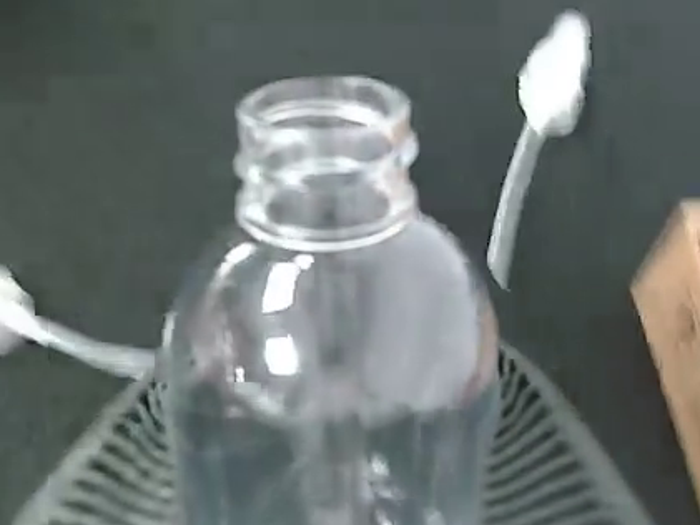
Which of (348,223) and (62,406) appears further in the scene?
(62,406)

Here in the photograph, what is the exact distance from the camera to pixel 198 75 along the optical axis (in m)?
0.343

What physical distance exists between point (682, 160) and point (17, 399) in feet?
0.886

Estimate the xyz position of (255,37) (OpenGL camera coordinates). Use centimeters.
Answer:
(-4.4, 10.5, -35.4)

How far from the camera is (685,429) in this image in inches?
9.56

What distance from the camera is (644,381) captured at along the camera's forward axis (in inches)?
10.15

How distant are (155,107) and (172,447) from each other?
236mm

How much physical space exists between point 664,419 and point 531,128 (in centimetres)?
13.3

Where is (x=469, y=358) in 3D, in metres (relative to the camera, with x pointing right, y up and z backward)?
(0.020, -0.016, -0.126)

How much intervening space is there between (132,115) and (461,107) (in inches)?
5.64

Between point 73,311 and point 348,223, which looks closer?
point 348,223

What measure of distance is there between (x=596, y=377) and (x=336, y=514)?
16.4 cm

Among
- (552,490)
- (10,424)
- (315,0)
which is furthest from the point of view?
(315,0)

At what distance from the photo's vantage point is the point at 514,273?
0.283 meters

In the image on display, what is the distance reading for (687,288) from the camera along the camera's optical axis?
234 mm

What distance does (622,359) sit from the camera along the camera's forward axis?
0.861ft

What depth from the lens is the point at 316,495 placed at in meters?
0.120

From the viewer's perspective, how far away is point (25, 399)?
267 millimetres

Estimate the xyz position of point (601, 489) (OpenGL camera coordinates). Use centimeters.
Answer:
(3.8, -3.4, -11.2)

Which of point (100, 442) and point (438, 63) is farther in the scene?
point (438, 63)

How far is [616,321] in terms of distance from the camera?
0.271 meters

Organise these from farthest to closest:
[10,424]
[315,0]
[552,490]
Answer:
[315,0] → [10,424] → [552,490]

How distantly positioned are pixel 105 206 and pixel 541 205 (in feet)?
0.572
